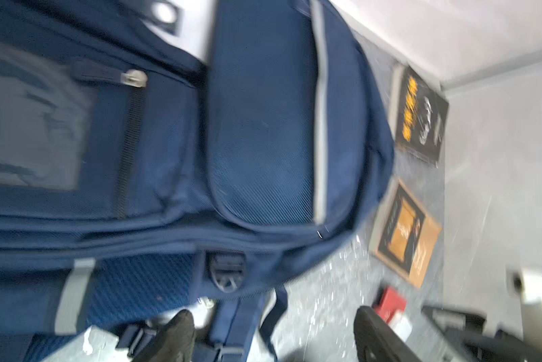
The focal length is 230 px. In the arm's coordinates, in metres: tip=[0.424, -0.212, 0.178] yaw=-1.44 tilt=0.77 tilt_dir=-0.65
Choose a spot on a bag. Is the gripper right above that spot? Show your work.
Bag: at (197, 141)
Going straight down, the gripper lands at: (196, 269)
Gap right in the image ≈ -0.004 m
Gap up in the image ≈ 0.095 m
Image right, in the arm's axes = (cos(yaw), sin(yaw)) = (cos(-1.44), sin(-1.44)) = (0.130, -0.991)
Image up, in the arm's axes = (-sin(yaw), cos(yaw)) = (0.991, 0.130)
Move = gap right × image right + gap up × image up = -0.004 × (0.130, -0.991) + 0.095 × (0.991, 0.130) = (0.094, 0.016) m
Target = tip + move = (0.424, -0.212) + (0.094, 0.016) = (0.518, -0.196) m
Length of the move = √(0.094² + 0.016²) = 0.095 m
Lined up (within 0.02 m)? 0.095 ≥ 0.02, so no
